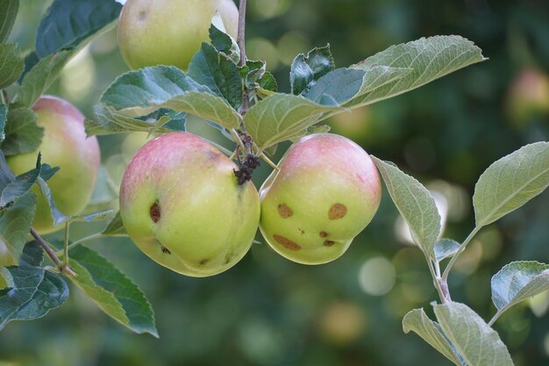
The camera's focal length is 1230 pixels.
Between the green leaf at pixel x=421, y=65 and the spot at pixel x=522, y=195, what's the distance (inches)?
3 inches

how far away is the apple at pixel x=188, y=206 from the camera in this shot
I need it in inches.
22 inches

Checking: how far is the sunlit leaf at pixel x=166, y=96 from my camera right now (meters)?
0.55 meters

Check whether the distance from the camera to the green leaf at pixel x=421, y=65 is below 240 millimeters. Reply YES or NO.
NO

